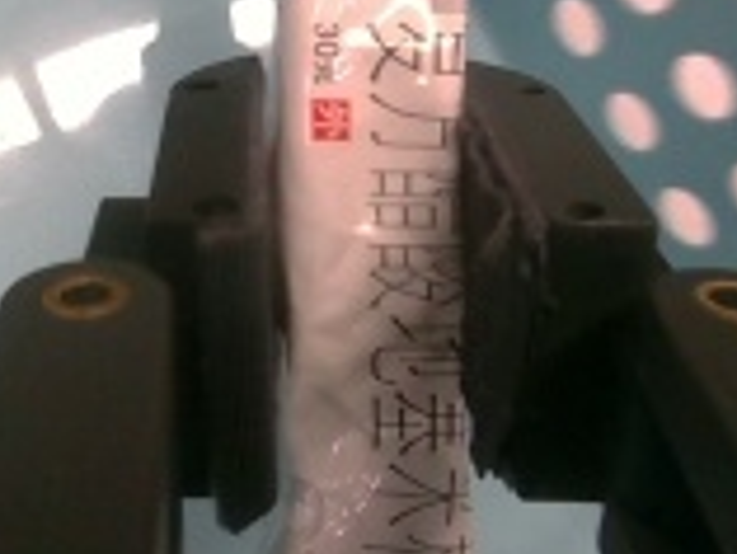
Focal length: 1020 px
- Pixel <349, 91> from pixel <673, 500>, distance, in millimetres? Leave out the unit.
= 42
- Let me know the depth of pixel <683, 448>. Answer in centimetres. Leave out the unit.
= 7.4
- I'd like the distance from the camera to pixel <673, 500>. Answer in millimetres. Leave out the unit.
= 81
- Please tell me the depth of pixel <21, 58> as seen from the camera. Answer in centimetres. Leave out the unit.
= 13.9
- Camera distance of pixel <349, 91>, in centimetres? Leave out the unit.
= 8.8
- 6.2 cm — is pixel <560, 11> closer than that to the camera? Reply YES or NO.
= NO
